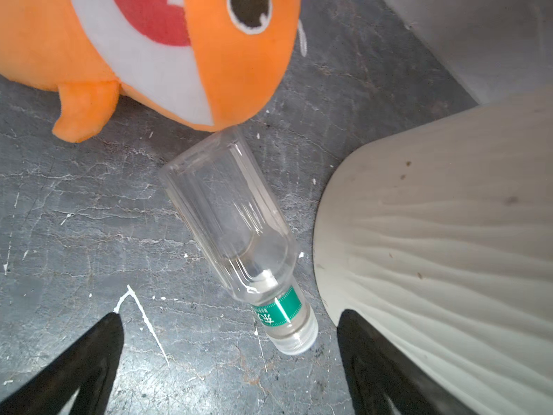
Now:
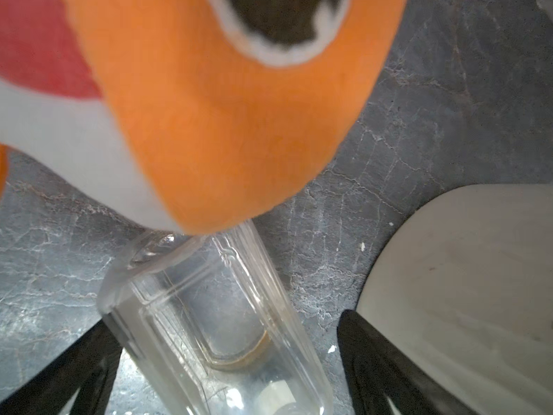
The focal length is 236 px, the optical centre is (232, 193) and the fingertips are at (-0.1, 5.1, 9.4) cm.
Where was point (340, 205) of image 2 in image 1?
[296, 152]
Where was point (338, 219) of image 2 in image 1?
[296, 162]
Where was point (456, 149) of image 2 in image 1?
[368, 117]
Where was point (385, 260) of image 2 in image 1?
[330, 190]
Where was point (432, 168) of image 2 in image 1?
[354, 129]
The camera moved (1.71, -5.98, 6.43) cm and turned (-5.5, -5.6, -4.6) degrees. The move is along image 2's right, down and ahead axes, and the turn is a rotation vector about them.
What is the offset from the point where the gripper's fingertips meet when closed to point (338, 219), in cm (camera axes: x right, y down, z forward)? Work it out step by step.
Match in image 1: (296, 162)
Lens distortion: small
Corrected for the turn = (296, 162) rotated by (5.5, 5.6, 4.6) degrees = (326, 144)
Shift in y = 144 - 219 = -75 px
Pixels from centre = 144 - 193 = -49 px
Depth = (focal length * move down - pixels from centre * move ahead) / shift = (236 * (-5.98) - (-49) * 6.43) / (-75) = (-1411.28 - (-315.07)) / (-75) = -1096.21 / (-75) = 14.6 cm
Right of the camera: about 6.7 cm
Down from the camera: about 1.5 cm
Offset = (right, down, depth) - fingertips = (6.7, 1.5, 14.6) - (-0.1, 5.1, 9.4) = (6.8, -3.6, 5.2) cm
Would the fingertips close on that exact spot? no
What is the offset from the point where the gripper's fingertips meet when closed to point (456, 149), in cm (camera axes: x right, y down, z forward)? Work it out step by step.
Match in image 1: (368, 117)
Lens distortion: small, but non-square pixels can throw off triangulation
Depth by eye: about 17.4 cm
Right of the camera: about 16.6 cm
Down from the camera: about -3.0 cm
Offset = (right, down, depth) - fingertips = (16.6, -3.0, 17.4) - (-0.1, 5.1, 9.4) = (16.7, -8.1, 8.0) cm
Would the fingertips close on that exact spot? no
